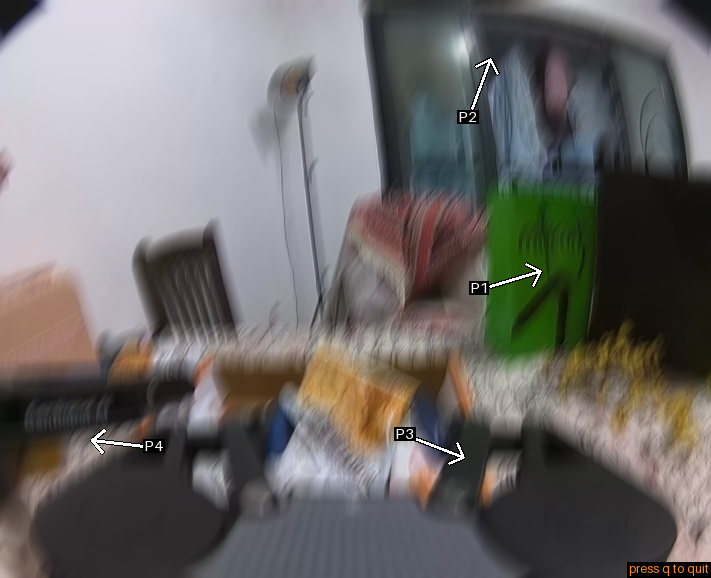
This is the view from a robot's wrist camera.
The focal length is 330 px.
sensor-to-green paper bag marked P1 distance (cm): 43.5
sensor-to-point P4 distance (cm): 35.6
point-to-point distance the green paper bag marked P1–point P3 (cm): 45.3
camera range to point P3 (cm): 7.1
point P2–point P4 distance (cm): 304.5
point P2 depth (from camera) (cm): 182.7
